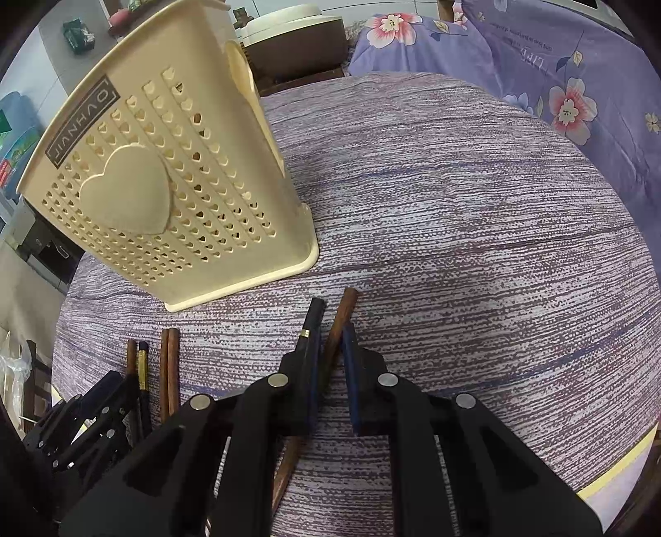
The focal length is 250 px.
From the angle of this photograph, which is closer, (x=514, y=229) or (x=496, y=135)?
(x=514, y=229)

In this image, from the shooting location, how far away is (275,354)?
0.134 meters

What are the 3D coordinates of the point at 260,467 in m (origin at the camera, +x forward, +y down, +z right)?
(0.045, 0.048, -0.017)

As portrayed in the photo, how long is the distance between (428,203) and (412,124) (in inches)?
4.74

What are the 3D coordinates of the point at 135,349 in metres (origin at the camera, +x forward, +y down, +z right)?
(0.158, 0.069, -0.165)

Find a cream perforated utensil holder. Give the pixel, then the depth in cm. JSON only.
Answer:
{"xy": [165, 186], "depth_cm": 8.8}

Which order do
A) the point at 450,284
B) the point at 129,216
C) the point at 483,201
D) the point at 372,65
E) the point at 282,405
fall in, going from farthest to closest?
the point at 372,65 → the point at 483,201 → the point at 450,284 → the point at 129,216 → the point at 282,405

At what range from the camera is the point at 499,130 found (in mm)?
190

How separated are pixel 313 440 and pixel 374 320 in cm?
7.1

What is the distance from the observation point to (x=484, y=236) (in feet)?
0.451

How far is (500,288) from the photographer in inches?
4.67

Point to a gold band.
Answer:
(304, 333)

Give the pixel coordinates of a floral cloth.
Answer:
(558,83)

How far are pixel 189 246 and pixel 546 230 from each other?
224 mm

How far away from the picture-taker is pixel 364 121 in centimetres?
24.8

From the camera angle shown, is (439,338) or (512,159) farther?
(512,159)

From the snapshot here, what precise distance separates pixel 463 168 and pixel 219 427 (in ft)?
0.727

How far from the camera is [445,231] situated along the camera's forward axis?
0.487ft

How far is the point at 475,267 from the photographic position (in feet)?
0.425

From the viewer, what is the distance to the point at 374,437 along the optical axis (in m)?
0.098
